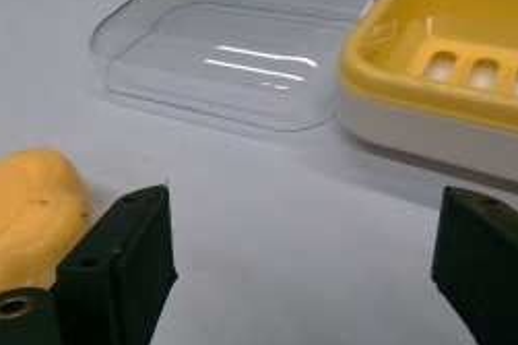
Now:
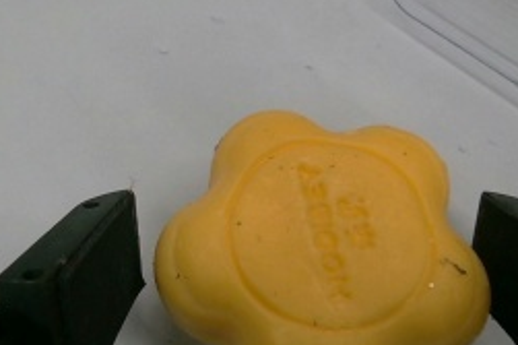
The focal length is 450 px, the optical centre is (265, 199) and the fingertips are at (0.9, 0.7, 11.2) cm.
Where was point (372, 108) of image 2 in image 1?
[82, 155]
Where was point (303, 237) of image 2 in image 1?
out of view
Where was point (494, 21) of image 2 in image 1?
[169, 79]
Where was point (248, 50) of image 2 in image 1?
[1, 147]
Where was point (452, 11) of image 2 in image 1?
[142, 81]
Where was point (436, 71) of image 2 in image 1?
[130, 119]
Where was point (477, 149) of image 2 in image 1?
[155, 154]
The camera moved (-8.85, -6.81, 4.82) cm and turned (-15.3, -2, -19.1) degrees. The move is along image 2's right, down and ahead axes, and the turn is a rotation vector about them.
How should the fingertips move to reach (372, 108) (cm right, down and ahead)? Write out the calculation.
Same point in image 1: (82, 155)
Lens distortion: small
With the camera's turn undone = (82, 155) rotated by (15.3, 2, 19.1) degrees = (132, -30)
Shift in x = 132 − 372 = -240 px
Pixels from centre = 132 − 265 = -133 px
Depth = (focal length × move right − pixels from centre × move ahead) / shift = (450 × (-8.85) − (-133) × 4.82) / (-240) = (-3982.5 − (-641.06)) / (-240) = -3341.44 / (-240) = 13.9 cm
Right of the camera = (x − centre x) × depth / focal length = (372 − 265) × 13.9 / 450 = 3.3 cm
Down from the camera = (y − centre y) × depth / focal length = (108 − 199) × 13.9 / 450 = -2.8 cm
From the fingertips = (right, down, depth) − fingertips = (3.3, -2.8, 13.9) − (0.9, 0.7, 11.2) = (2.4, -3.5, 2.7) cm
Would the fingertips close on that exact spot? no
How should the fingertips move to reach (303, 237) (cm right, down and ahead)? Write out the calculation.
Same point in image 1: out of view, so can't triangulate
Estimated depth ≈ 8.3 cm
Right of the camera = (x − centre x) × depth / focal length = (303 − 265) × 8.3 / 450 = 0.7 cm
Down from the camera = (y − centre y) × depth / focal length = (237 − 199) × 8.3 / 450 = 0.7 cm
From the fingertips = (right, down, depth) − fingertips = (0.7, 0.7, 8.3) − (0.9, 0.7, 11.2) = (-0.2, 0.0, -2.9) cm
Would the fingertips close on that exact spot? maybe
